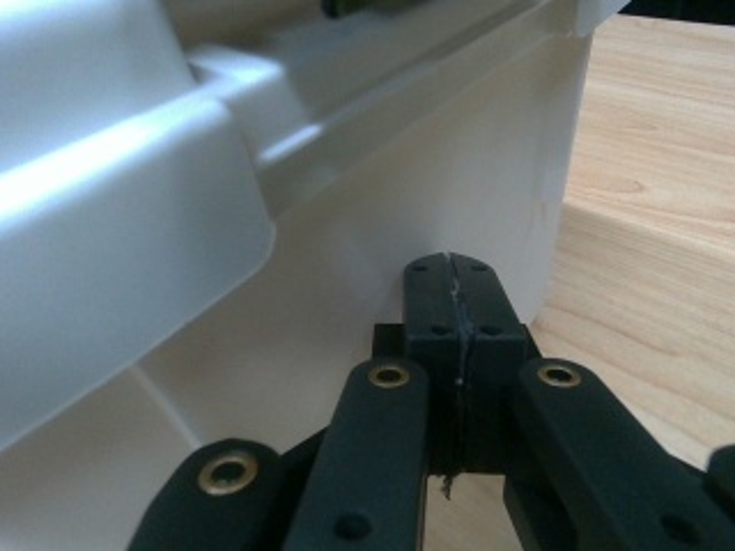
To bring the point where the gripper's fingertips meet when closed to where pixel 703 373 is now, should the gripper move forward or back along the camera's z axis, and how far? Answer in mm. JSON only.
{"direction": "forward", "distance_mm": 53}

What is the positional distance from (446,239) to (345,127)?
0.047m

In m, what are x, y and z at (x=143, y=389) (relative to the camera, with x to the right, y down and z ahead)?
(-0.029, 0.015, 0.066)

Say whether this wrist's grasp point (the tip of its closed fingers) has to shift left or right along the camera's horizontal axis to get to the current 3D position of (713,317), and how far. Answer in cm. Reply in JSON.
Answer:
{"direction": "right", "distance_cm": 11.5}

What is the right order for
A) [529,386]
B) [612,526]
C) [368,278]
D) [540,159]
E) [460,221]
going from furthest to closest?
[540,159] → [460,221] → [368,278] → [529,386] → [612,526]

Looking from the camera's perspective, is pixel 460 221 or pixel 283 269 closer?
pixel 283 269

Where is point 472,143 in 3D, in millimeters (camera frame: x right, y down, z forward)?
(21, -26, 99)

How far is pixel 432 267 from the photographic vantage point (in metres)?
0.098

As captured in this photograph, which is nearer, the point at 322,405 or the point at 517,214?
the point at 322,405

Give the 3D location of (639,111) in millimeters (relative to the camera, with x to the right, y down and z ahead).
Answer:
(169, -102, 300)

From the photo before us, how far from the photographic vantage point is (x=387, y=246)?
0.091 meters

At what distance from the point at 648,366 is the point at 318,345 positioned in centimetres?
13.7

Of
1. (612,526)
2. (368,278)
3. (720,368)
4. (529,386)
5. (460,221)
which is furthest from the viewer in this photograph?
(720,368)

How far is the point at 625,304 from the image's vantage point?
0.627 ft

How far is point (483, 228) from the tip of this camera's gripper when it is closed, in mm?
28

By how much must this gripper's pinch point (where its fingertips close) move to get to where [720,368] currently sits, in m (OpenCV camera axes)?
(0.106, 0.026, 0.053)

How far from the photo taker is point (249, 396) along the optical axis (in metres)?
0.079

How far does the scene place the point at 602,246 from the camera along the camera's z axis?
0.216m

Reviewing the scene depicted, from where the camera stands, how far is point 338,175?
74 millimetres

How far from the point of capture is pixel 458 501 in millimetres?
146

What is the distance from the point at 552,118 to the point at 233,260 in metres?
0.110

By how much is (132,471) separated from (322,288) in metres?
0.037

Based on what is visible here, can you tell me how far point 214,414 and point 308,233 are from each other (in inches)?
1.20

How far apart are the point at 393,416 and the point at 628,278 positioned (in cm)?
17.3

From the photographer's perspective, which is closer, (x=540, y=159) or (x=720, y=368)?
(x=540, y=159)

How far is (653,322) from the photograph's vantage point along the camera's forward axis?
0.182 meters

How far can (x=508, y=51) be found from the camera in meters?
0.093
